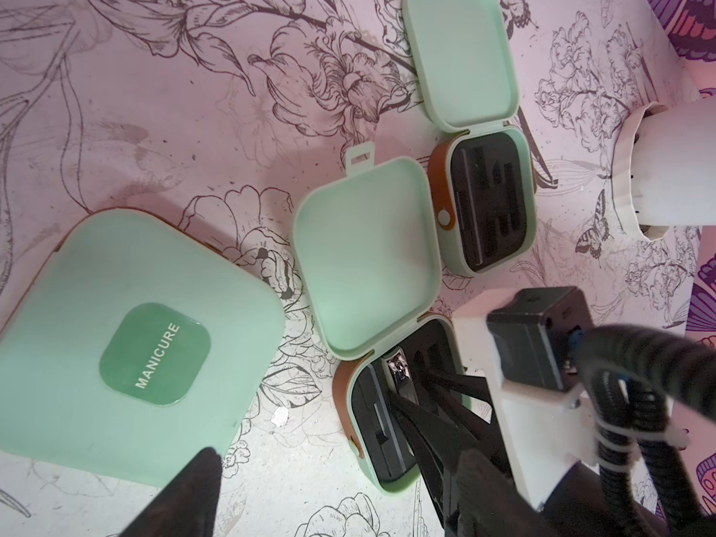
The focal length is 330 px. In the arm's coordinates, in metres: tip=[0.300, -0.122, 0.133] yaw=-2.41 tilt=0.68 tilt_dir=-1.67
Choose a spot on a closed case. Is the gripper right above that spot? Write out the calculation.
Closed case: at (127, 360)
Spot straight below the gripper: (253, 379)
Gap right in the image ~ -0.056 m
Gap up in the image ~ 0.017 m
Image right, in the arm's axes = (cos(yaw), sin(yaw)) = (cos(-2.41), sin(-2.41)) = (-0.744, -0.668)
Image up, in the arm's axes = (-sin(yaw), cos(yaw)) = (0.668, -0.744)
Move = gap right * image right + gap up * image up = -0.056 * (-0.744, -0.668) + 0.017 * (0.668, -0.744) = (0.053, 0.025) m
New position = tip + move = (0.300, -0.122) + (0.053, 0.025) = (0.353, -0.097) m
Length of the move = sqrt(0.053**2 + 0.025**2) = 0.059 m
Lined up (within 0.02 m)? 0.059 >= 0.02, so no
